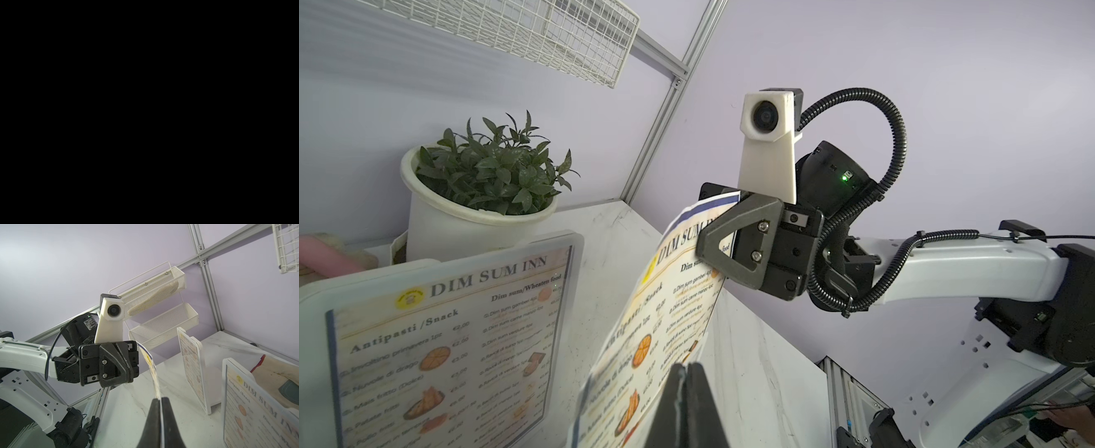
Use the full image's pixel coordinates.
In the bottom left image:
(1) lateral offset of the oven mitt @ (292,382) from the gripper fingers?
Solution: 355 mm to the right to line up with the oven mitt @ (292,382).
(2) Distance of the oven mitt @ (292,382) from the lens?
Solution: The camera is 336 mm from the oven mitt @ (292,382).
